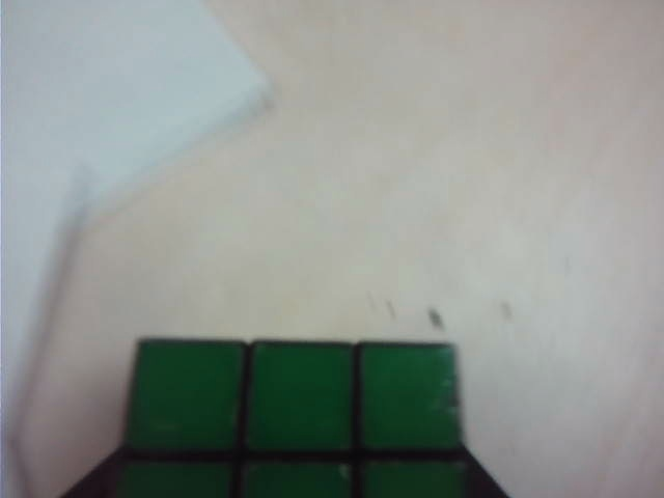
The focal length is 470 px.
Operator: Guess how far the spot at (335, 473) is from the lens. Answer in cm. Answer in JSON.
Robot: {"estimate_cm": 8.7}
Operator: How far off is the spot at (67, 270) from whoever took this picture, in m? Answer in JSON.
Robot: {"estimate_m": 0.133}
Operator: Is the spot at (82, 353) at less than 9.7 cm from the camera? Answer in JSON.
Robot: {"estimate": false}
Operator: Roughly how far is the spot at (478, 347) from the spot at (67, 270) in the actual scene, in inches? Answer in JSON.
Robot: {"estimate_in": 4.8}
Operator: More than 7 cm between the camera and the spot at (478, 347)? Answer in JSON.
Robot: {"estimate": true}
